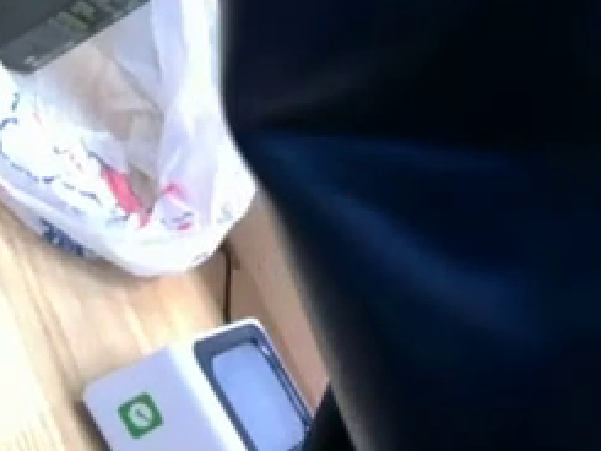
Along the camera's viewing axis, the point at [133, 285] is 53 cm out.
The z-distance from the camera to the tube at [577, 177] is 5 cm.
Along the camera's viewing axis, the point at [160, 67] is 63 cm out.
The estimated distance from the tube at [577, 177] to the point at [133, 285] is 50 cm.
